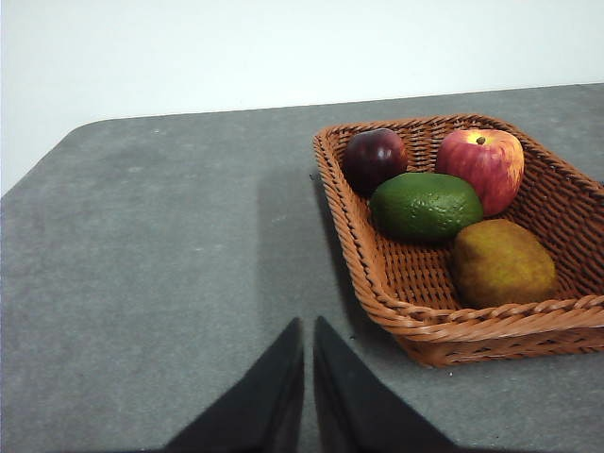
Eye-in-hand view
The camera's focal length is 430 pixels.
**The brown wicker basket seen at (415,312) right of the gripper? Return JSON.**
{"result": true}

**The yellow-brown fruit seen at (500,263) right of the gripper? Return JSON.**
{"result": true}

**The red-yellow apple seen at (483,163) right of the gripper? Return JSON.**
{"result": true}

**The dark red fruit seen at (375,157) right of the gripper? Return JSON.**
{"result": true}

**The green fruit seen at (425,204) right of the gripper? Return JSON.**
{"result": true}

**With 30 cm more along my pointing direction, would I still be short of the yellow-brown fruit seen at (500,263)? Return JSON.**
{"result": false}

